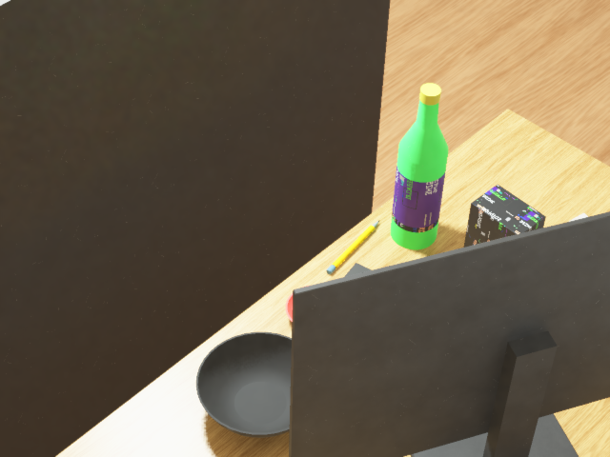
<question>Report the point-to-point distance between the bottle located at (420,176) and the bowl located at (248,384). I need it in m.</question>
<answer>0.41 m</answer>
<question>I want to know how far the pen located at (351,248) is from the camera. I need it in m.</question>
<answer>2.03 m</answer>
<question>Is the bottle located at (420,176) set back farther from the camera than the point at (334,289)? Reply YES or NO.</question>
<answer>YES</answer>
<question>How far away from the viewer does the point at (251,423) sit in m?</question>
<answer>1.79 m</answer>
<question>I want to know how far the point at (268,354) is from the pen located at (351,248). I need it in m.</question>
<answer>0.26 m</answer>
